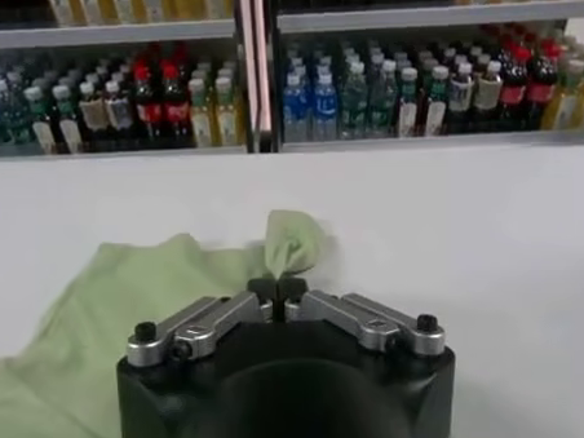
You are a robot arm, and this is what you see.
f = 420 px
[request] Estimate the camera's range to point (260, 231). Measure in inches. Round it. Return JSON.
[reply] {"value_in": 9}
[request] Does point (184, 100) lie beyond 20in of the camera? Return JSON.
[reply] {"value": true}
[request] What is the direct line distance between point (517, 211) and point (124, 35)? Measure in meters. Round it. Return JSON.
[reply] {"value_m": 1.02}
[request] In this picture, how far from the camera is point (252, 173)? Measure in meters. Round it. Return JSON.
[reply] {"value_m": 0.28}
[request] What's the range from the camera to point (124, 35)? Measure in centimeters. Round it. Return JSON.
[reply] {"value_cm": 99}
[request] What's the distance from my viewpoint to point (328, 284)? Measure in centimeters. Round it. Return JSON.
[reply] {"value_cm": 21}
